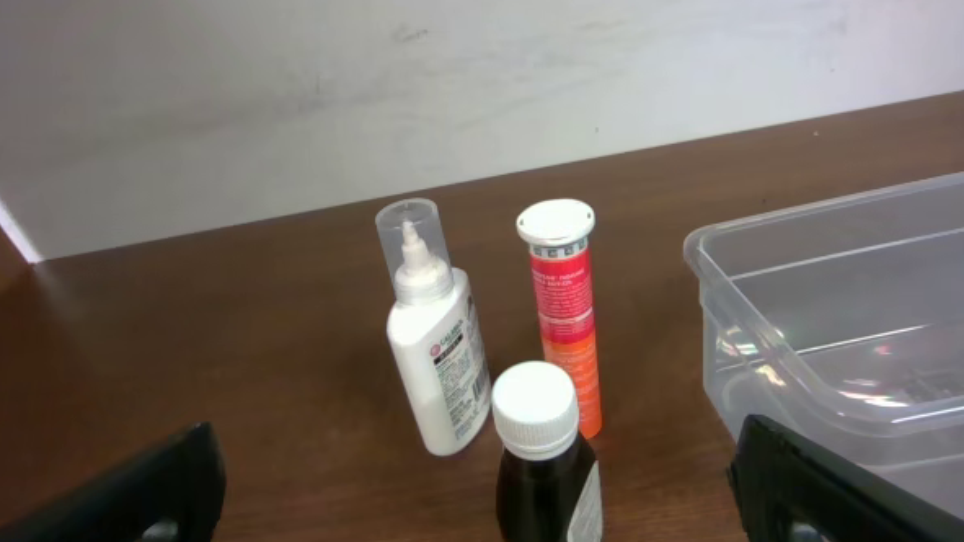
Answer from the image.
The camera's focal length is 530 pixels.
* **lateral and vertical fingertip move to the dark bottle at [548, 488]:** 2 cm right / 8 cm down
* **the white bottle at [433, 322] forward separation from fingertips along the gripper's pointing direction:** 14 cm
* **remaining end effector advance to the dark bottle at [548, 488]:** 6 cm
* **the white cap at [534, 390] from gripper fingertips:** 9 cm
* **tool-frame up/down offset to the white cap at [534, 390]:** 5 cm down
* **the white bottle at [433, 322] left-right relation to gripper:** left
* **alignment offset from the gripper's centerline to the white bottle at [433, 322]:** 2 cm left / 7 cm down
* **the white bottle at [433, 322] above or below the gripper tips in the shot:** above
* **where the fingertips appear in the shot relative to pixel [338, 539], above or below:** above
